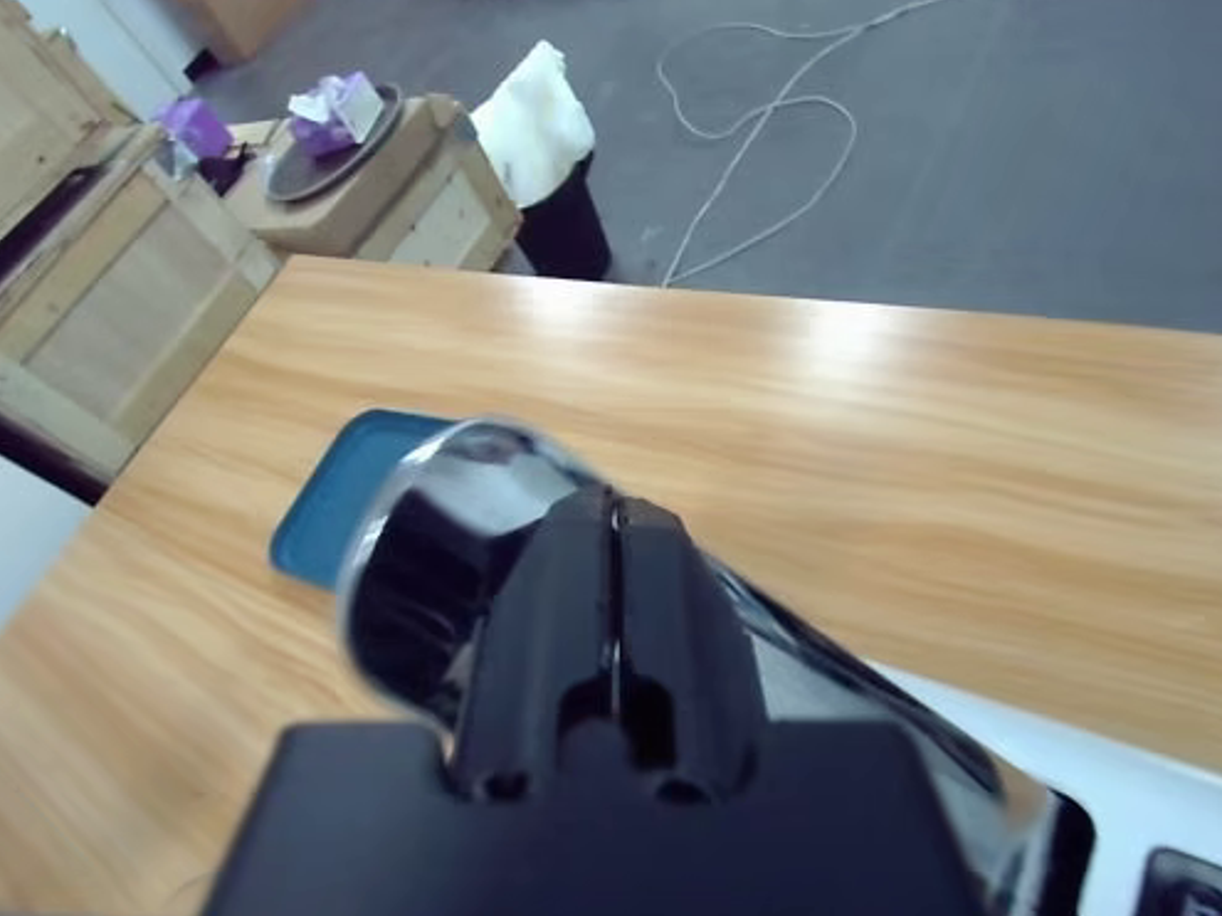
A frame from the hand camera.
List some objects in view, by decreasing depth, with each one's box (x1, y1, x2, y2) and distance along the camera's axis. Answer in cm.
- black trash bin: [516, 153, 612, 281]; 166.6 cm
- white trash bag: [472, 40, 595, 207]; 153.2 cm
- wooden crate: [355, 136, 521, 269]; 130.2 cm
- cardboard box: [227, 96, 521, 269]; 123.8 cm
- round gray tray: [264, 84, 402, 202]; 119.4 cm
- purple tissue pack: [289, 72, 383, 158]; 114.4 cm
- blue plastic tray: [269, 410, 454, 588]; 60.3 cm

